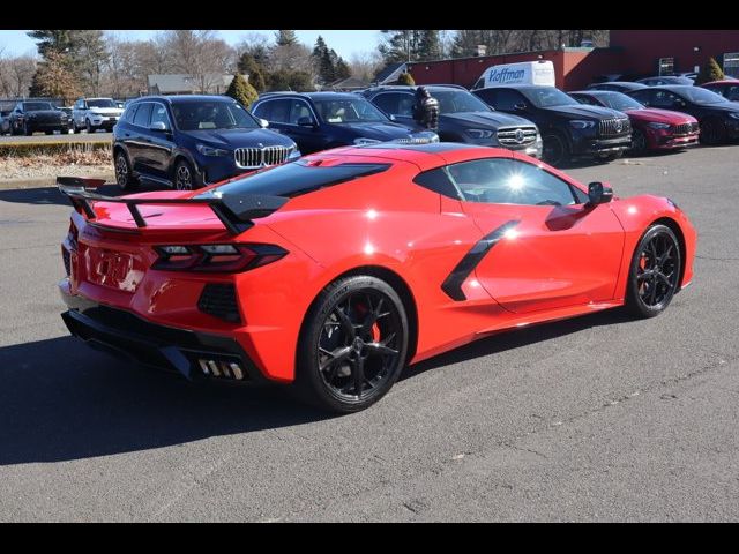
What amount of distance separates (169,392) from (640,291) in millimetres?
3442

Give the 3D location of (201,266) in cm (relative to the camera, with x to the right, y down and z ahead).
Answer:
(-83, -5, 394)

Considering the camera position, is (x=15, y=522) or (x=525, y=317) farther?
(x=525, y=317)

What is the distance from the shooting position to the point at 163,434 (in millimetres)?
4043

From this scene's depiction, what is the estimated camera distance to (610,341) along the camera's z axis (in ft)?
17.8

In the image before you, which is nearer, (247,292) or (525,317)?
(247,292)

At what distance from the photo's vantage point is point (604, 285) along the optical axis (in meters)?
5.57

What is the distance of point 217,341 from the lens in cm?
387

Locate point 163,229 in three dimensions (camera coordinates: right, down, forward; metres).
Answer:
(-1.05, -0.24, 4.07)

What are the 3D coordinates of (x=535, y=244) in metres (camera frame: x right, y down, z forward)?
(1.06, -0.21, 5.11)

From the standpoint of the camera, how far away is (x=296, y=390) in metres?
4.14

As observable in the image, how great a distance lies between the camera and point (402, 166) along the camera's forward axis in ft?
15.9

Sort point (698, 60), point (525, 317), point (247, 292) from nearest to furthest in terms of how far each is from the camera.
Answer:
point (247, 292)
point (525, 317)
point (698, 60)

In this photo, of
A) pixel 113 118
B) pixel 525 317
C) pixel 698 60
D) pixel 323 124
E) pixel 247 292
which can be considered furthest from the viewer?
pixel 698 60

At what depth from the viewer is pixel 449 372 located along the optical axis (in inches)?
193

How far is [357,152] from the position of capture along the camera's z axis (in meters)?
5.28

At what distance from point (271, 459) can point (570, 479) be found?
1.36m

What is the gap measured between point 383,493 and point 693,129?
1901cm

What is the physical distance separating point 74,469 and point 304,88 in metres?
60.3

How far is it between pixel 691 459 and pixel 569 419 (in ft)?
2.15

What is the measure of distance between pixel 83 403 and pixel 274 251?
1.49 m

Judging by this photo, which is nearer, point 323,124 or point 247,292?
point 247,292

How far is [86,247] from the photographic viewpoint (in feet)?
14.8
